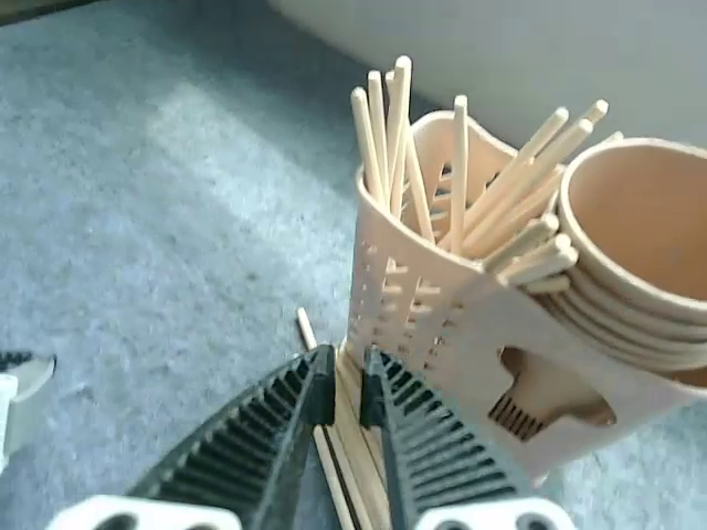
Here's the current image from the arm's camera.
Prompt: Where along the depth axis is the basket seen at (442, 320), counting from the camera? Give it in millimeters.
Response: 213 mm

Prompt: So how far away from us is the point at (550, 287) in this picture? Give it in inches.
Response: 6 in

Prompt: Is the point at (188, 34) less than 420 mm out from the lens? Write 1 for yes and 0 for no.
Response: 0

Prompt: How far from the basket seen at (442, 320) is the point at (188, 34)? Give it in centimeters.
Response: 49 cm

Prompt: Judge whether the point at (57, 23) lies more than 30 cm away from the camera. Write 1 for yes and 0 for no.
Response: 1

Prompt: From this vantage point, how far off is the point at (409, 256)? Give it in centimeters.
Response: 20 cm

